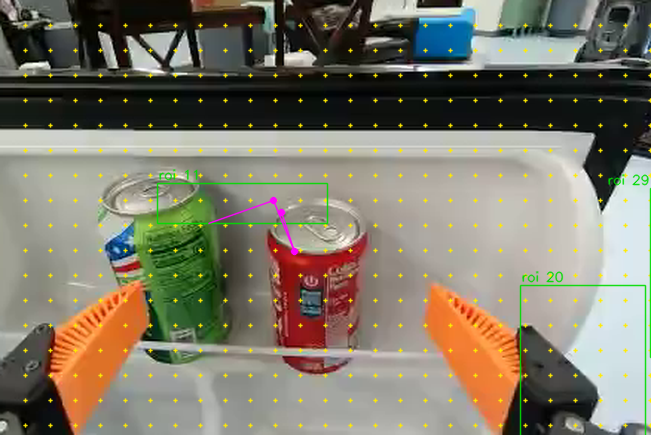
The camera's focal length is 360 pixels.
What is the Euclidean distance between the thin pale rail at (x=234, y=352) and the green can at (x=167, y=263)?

about 2.8 in

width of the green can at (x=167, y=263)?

about 2.3 in

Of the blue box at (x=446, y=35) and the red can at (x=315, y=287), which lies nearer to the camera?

the red can

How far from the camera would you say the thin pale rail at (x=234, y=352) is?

about 8.5 in

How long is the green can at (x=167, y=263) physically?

about 4.1 in

